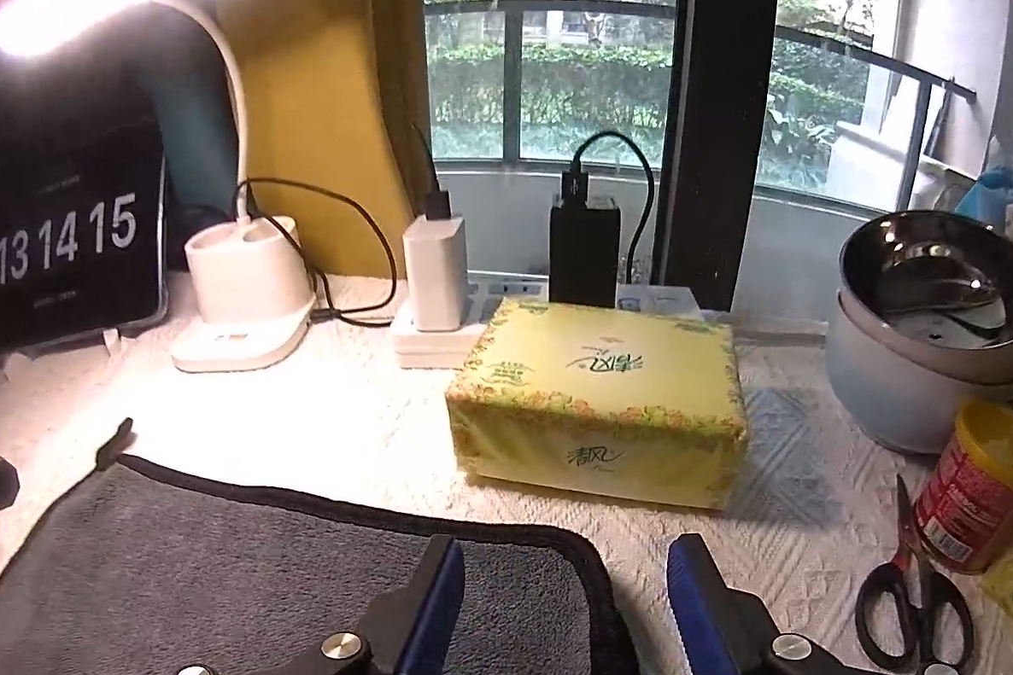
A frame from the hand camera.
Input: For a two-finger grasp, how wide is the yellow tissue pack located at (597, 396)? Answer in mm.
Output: 118 millimeters
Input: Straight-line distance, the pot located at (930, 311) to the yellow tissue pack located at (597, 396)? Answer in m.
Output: 0.187 meters
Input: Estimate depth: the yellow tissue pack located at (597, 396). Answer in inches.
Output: 8.1 inches
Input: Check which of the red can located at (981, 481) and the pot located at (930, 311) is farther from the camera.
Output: the pot
